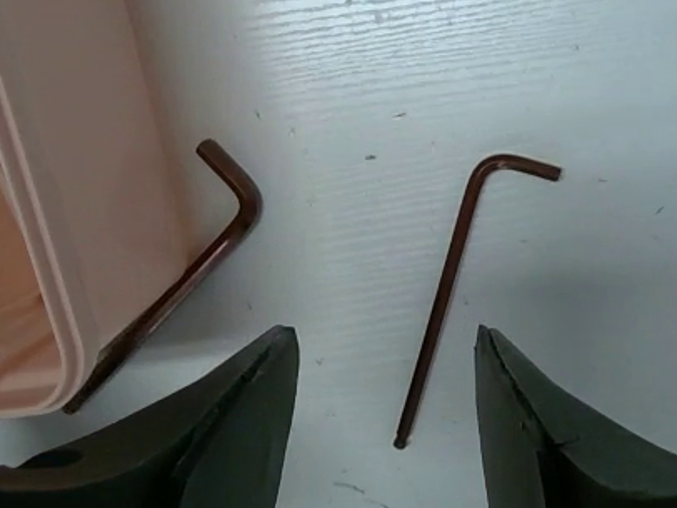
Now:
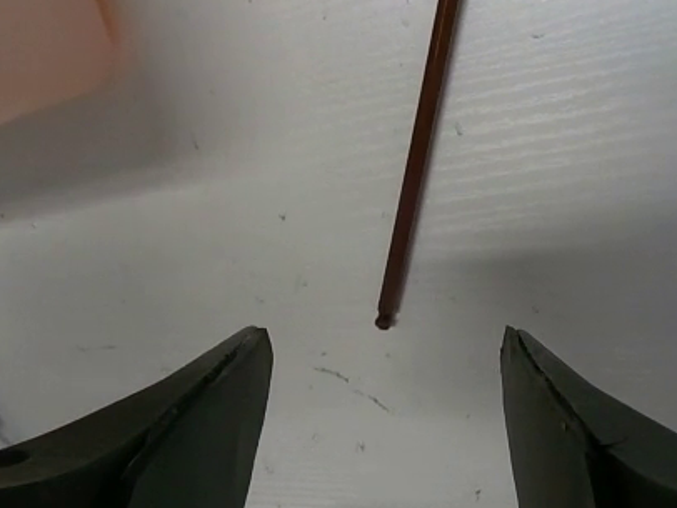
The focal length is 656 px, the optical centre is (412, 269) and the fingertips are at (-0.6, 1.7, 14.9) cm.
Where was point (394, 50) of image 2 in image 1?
[421, 245]
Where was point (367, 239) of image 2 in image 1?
[390, 379]
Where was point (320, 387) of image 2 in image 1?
[338, 500]
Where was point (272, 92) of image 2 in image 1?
[320, 269]
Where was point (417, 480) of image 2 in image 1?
out of view
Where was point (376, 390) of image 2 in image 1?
[387, 499]
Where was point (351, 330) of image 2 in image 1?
[369, 450]
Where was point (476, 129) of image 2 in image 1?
[478, 301]
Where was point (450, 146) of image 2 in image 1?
[459, 312]
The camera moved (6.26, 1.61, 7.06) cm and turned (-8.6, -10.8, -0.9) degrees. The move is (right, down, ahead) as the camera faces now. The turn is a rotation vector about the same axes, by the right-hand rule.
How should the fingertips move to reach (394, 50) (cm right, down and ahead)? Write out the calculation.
Match in image 1: (421, 245)
Lens distortion: small
Corrected for the turn = (421, 245) rotated by (8.6, 10.8, 0.9) degrees = (549, 144)
Shift in x = 549 − 394 = 155 px
Pixels from centre = 549 − 412 = 137 px
Depth = (focal length × move right − pixels from centre × move ahead) / shift = (656 × 6.26 − 137 × 7.06) / 155 = (4106.56 − 967.22) / 155 = 3139.34 / 155 = 20.3 cm
Right of the camera = (x − centre x) × depth / focal length = (394 − 412) × 20.3 / 656 = -0.6 cm
Down from the camera = (y − centre y) × depth / focal length = (50 − 269) × 20.3 / 656 = -6.8 cm
Offset = (right, down, depth) − fingertips = (-0.6, -6.8, 20.3) − (-0.6, 1.7, 14.9) = (0.0, -8.5, 5.4) cm
Is that point where the fingertips would close? no
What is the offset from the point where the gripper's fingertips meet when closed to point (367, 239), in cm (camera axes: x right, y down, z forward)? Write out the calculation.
Match in image 1: (390, 379)
Lens distortion: small
Corrected for the turn = (390, 379) rotated by (8.6, 10.8, 0.9) degrees = (513, 281)
Shift in x = 513 − 367 = 146 px
Pixels from centre = 513 − 412 = 101 px
Depth = (focal length × move right − pixels from centre × move ahead) / shift = (656 × 6.26 − 101 × 7.06) / 146 = (4106.56 − 713.06) / 146 = 3393.5 / 146 = 23.2 cm
Right of the camera = (x − centre x) × depth / focal length = (367 − 412) × 23.2 / 656 = -1.6 cm
Down from the camera = (y − centre y) × depth / focal length = (239 − 269) × 23.2 / 656 = -1.1 cm
Offset = (right, down, depth) − fingertips = (-1.6, -1.1, 23.2) − (-0.6, 1.7, 14.9) = (-1.0, -2.8, 8.3) cm
Is that point where the fingertips would close? no
